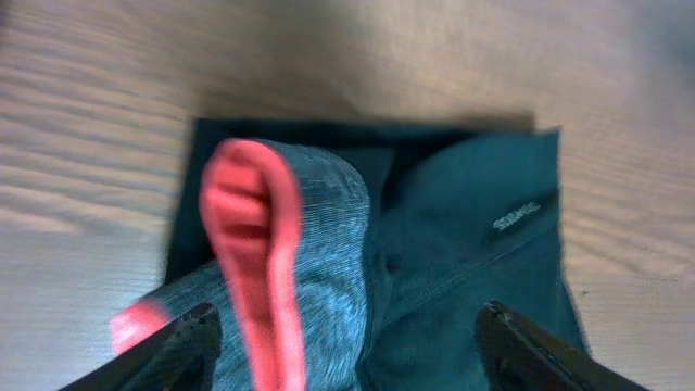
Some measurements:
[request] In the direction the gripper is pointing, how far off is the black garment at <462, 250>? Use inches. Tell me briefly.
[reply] I'd say 4.9 in.
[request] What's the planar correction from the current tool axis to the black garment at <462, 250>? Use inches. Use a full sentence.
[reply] The gripper should go 3.0 in to the right and 2.5 in down.
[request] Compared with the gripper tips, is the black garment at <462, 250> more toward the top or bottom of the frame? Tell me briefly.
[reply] The black garment at <462, 250> is closer to the top edge than the gripper tips.
